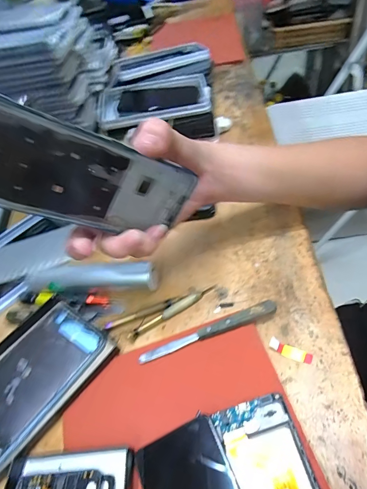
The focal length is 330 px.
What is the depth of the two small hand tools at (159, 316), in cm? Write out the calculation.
Opposite edges: (104, 330), (214, 287)
Real size ≈ 12.9 cm
Apparent size = √((214 - 104)² + (330 - 287)²) = 118 px
Depth = focal length · real size / apparent size = 330 · 12.9 / 118 = 36.1 cm
